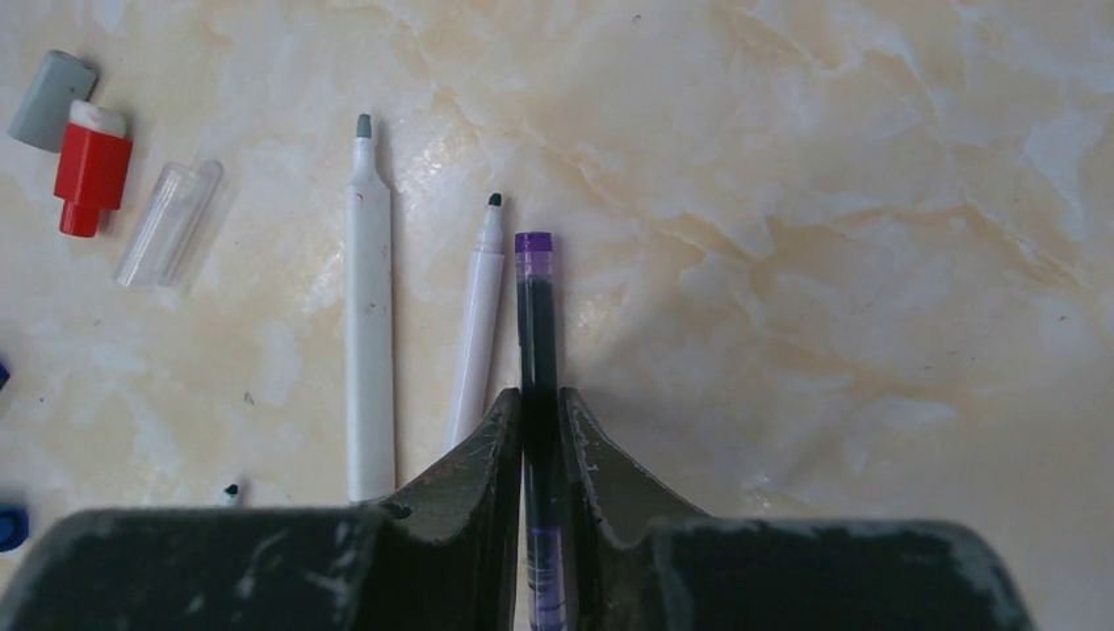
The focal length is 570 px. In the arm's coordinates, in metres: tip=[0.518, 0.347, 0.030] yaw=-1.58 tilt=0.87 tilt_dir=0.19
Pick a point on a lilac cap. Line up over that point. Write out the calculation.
Lilac cap: pixel (531, 242)
Spot straight below the gripper: (545, 395)
Error right in the picture ≈ -0.002 m
Error up in the picture ≈ 0.040 m
Picture right, in the arm's axes = (cos(yaw), sin(yaw)) = (cos(-1.58), sin(-1.58)) = (-0.009, -1.000)
Picture up, in the arm's axes = (-sin(yaw), cos(yaw)) = (1.000, -0.009)
Move = error right · picture right + error up · picture up = -0.002 · (-0.009, -1.000) + 0.040 · (1.000, -0.009) = (0.040, 0.002) m
Goal = tip + move = (0.518, 0.347) + (0.040, 0.002) = (0.558, 0.349) m
Distance to move = √(0.040² + 0.002²) = 0.040 m
Already lined up (within 0.02 m)? 0.040 ≥ 0.02, so no
